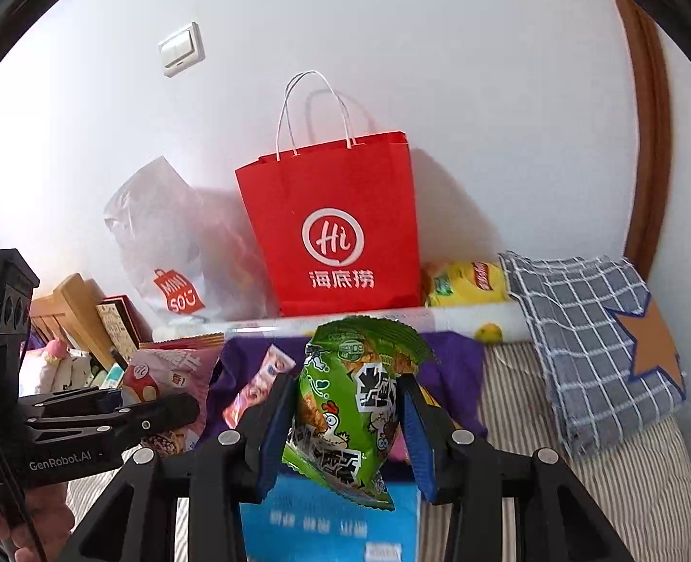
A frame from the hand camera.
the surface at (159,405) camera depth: 12.9 cm
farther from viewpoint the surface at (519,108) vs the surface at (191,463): The surface at (519,108)
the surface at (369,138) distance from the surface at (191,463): 43.7 cm
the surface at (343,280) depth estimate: 42.7 cm
